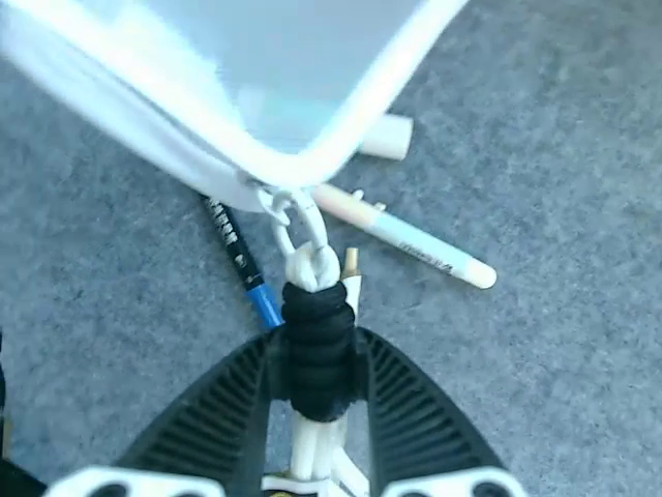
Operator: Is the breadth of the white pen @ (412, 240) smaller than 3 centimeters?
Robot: Yes.
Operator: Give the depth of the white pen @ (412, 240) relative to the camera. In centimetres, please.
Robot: 22.2
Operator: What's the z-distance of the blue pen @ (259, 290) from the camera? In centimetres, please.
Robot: 22.3
